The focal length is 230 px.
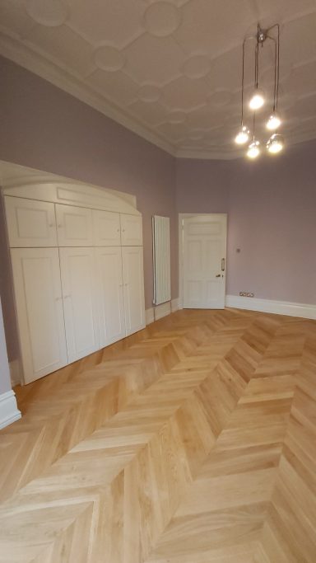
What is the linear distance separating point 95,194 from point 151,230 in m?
1.46

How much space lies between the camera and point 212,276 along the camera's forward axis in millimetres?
5211

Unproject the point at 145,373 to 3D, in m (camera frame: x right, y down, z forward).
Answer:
(-0.15, 1.08, 2.69)

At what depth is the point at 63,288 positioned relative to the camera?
2.79 metres

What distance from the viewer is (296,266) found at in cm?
454

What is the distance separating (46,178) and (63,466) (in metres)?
2.71

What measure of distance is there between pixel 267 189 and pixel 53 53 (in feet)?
13.3

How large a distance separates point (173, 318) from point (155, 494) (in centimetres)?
338

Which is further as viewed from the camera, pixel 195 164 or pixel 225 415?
pixel 195 164

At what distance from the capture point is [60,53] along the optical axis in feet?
8.02

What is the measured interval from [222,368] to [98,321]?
5.82 feet

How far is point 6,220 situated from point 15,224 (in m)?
0.08

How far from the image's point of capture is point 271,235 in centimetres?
474

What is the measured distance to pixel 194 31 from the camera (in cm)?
226

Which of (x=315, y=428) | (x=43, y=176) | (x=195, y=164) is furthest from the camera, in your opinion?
(x=195, y=164)

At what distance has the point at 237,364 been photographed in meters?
2.82

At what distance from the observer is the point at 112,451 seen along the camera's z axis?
5.48 feet

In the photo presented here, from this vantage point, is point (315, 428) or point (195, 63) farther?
point (195, 63)

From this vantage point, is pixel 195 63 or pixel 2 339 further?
pixel 195 63

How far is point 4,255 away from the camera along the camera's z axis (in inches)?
91.1

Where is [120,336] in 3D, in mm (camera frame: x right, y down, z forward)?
(-598, 881, 3670)

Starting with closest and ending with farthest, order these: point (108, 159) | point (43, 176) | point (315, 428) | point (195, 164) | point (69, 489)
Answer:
point (69, 489) → point (315, 428) → point (43, 176) → point (108, 159) → point (195, 164)

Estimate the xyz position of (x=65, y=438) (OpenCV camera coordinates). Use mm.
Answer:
(-727, 1228, 1805)
